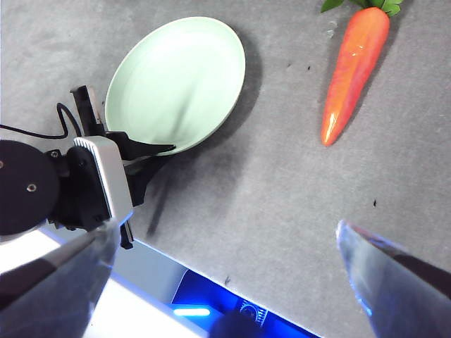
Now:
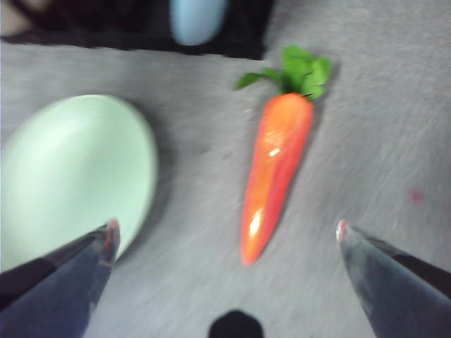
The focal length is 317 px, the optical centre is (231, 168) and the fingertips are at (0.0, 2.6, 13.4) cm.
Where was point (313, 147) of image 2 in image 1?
[387, 58]
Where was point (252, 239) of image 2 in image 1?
[332, 124]
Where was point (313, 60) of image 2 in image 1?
out of view
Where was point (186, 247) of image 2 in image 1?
[272, 137]
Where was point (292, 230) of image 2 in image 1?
[365, 122]
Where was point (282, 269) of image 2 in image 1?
[354, 150]
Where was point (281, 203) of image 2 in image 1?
[357, 100]
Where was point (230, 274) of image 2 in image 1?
[310, 154]
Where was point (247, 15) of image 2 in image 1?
out of view
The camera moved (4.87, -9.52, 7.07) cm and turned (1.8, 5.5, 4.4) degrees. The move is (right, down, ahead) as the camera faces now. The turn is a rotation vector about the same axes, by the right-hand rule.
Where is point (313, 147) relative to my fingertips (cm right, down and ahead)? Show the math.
In image 1: (387, 58)
Lens distortion: small
Without the rotation = (387, 58) rotated by (-1.8, -5.5, -4.4) degrees = (341, 63)
Disparity in y = 63 - 147 = -84 px
Pixels from centre = 63 - 168 = -105 px
Depth = (focal length × move down - pixels from centre × move ahead) / disparity = (317 × (-9.52) - (-105) × 7.07) / (-84) = (-3017.84 - (-742.35)) / (-84) = -2275.49 / (-84) = 27.1 cm
Right of the camera = (x - centre x) × depth / focal length = (313 - 231) × 27.1 / 317 = 7.0 cm
Down from the camera = (y - centre y) × depth / focal length = (147 - 168) × 27.1 / 317 = -1.8 cm
From the fingertips = (right, down, depth) - fingertips = (7.0, -1.8, 27.1) - (0.0, 2.6, 13.4) = (7.0, -4.4, 13.7) cm
Is that point where the fingertips would close? no
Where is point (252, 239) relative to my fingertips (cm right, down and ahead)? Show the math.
In image 1: (332, 124)
Lens distortion: small
Without the rotation = (332, 124) rotated by (-1.8, -5.5, -4.4) degrees = (296, 129)
Disparity in y = 129 - 239 = -110 px
Pixels from centre = 129 - 168 = -39 px
Depth = (focal length × move down - pixels from centre × move ahead) / disparity = (317 × (-9.52) - (-39) × 7.07) / (-110) = (-3017.84 - (-275.73)) / (-110) = -2742.11 / (-110) = 24.9 cm
Right of the camera = (x - centre x) × depth / focal length = (252 - 231) × 24.9 / 317 = 1.6 cm
Down from the camera = (y - centre y) × depth / focal length = (239 - 168) × 24.9 / 317 = 5.6 cm
From the fingertips = (right, down, depth) - fingertips = (1.6, 5.6, 24.9) - (0.0, 2.6, 13.4) = (1.6, 3.0, 11.5) cm
Is that point where the fingertips would close? no
